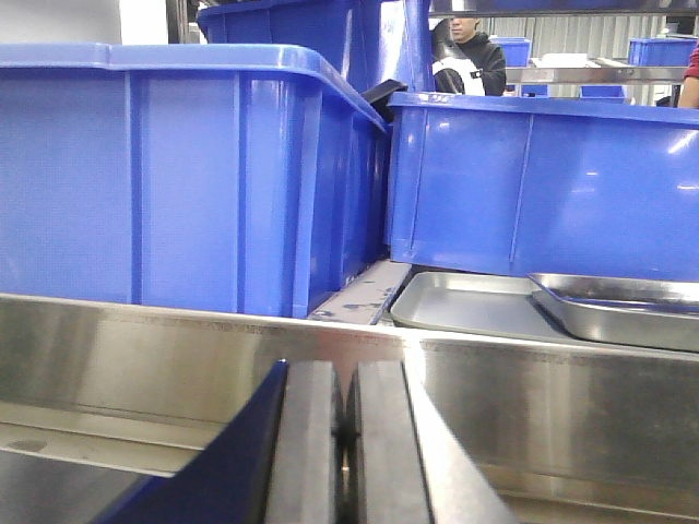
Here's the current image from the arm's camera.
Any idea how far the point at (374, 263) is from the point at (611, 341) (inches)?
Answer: 10.0 in
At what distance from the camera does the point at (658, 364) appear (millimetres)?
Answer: 251 mm
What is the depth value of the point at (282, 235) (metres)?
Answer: 0.310 m
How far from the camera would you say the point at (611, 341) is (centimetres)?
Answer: 33.9 cm
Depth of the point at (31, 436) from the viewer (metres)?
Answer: 0.322 m
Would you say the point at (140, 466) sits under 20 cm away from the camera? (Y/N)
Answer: N
